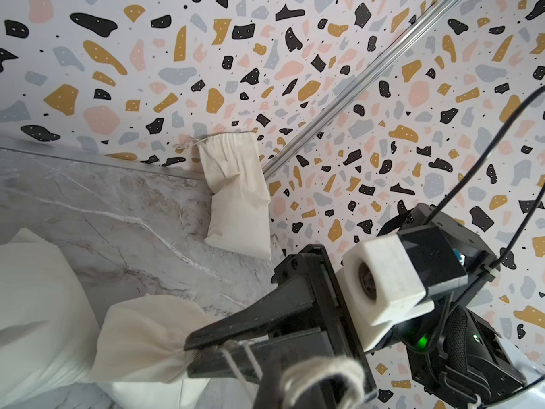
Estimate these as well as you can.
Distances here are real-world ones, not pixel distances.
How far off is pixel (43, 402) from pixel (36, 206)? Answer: about 23.2 cm
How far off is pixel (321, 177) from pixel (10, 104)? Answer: about 67.1 cm
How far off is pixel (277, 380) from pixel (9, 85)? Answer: about 51.7 cm
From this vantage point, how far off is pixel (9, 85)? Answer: about 39.5 cm
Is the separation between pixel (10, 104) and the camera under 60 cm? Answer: yes
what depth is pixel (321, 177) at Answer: about 83.0 cm
